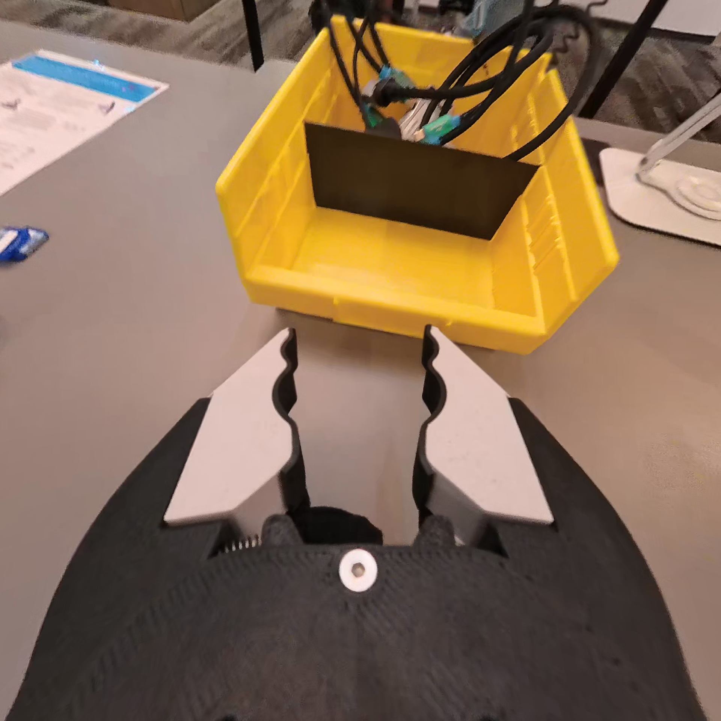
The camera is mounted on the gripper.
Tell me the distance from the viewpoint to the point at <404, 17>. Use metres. 2.706
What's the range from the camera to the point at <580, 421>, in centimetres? 22.4
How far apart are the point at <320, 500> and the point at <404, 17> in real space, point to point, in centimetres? 406.3
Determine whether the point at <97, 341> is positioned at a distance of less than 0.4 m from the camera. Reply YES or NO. YES
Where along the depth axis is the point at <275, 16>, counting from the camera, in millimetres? 2435
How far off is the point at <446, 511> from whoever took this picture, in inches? 2.7
